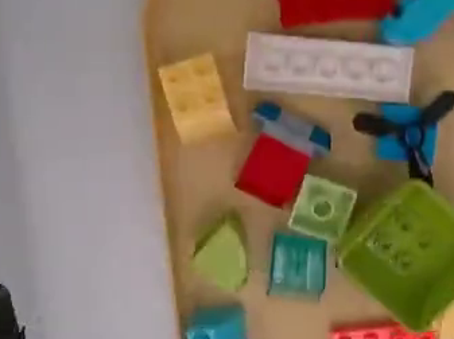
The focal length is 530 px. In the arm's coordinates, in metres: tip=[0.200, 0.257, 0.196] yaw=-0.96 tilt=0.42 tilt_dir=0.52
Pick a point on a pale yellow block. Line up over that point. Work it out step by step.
Pale yellow block: pixel (193, 86)
Going straight down, the gripper lands at: (258, 169)
Gap right in the picture: about -0.037 m
Gap up in the picture: about 0.047 m
Picture right, in the arm's axes = (cos(yaw), sin(yaw)) = (cos(-0.96), sin(-0.96)) = (0.574, -0.819)
Picture up, in the arm's axes = (-sin(yaw), cos(yaw)) = (0.819, 0.574)
Move = gap right * picture right + gap up * picture up = -0.037 * (0.574, -0.819) + 0.047 * (0.819, 0.574) = (0.017, 0.057) m
New position = tip + move = (0.200, 0.257) + (0.017, 0.057) = (0.217, 0.314) m
Length of the move = sqrt(0.017^2 + 0.057^2) = 0.059 m
Lined up to begin with (within 0.02 m)? 0.059 >= 0.02, so no
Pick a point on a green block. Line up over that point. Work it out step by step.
Green block: pixel (411, 252)
Going straight down, the gripper lands at: (258, 169)
Gap right in the picture: about 0.089 m
Gap up in the picture: about -0.049 m
Picture right, in the arm's axes = (cos(yaw), sin(yaw)) = (cos(-0.96), sin(-0.96)) = (0.574, -0.819)
Picture up, in the arm's axes = (-sin(yaw), cos(yaw)) = (0.819, 0.574)
Move = gap right * picture right + gap up * picture up = 0.089 * (0.574, -0.819) + (-0.049) * (0.819, 0.574) = (0.011, -0.101) m
New position = tip + move = (0.200, 0.257) + (0.011, -0.101) = (0.211, 0.156) m
Length of the move = sqrt(0.011^2 + (-0.101)^2) = 0.102 m
Lined up to begin with (within 0.02 m)? 0.102 >= 0.02, so no
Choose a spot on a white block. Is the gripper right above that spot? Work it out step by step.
White block: pixel (282, 63)
Going straight down, the gripper lands at: (258, 169)
Gap right in the picture: about 0.014 m
Gap up in the picture: about 0.061 m
Picture right, in the arm's axes = (cos(yaw), sin(yaw)) = (cos(-0.96), sin(-0.96)) = (0.574, -0.819)
Picture up, in the arm's axes = (-sin(yaw), cos(yaw)) = (0.819, 0.574)
Move = gap right * picture right + gap up * picture up = 0.014 * (0.574, -0.819) + 0.061 * (0.819, 0.574) = (0.058, 0.024) m
New position = tip + move = (0.200, 0.257) + (0.058, 0.024) = (0.258, 0.281) m
Length of the move = sqrt(0.058^2 + 0.024^2) = 0.063 m
Lined up (within 0.02 m)? 0.063 >= 0.02, so no
